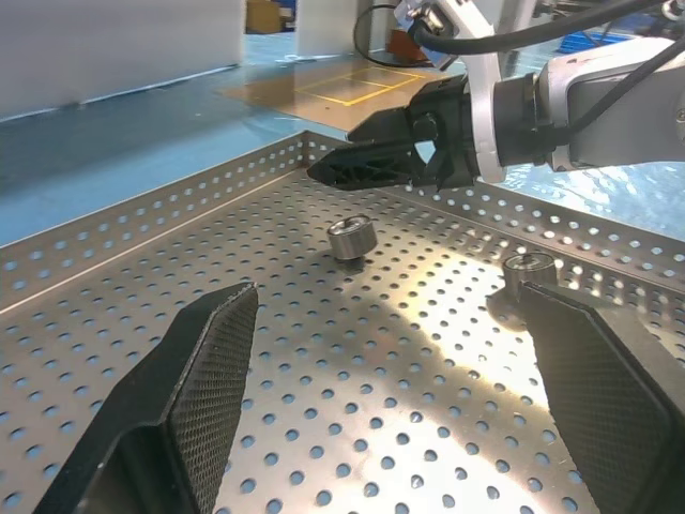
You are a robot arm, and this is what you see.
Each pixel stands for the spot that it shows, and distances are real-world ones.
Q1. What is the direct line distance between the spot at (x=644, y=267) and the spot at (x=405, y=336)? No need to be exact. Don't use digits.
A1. Eight inches

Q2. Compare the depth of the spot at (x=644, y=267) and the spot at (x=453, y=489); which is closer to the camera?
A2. The spot at (x=453, y=489)

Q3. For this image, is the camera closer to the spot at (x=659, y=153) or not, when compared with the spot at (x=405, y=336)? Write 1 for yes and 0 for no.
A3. 1

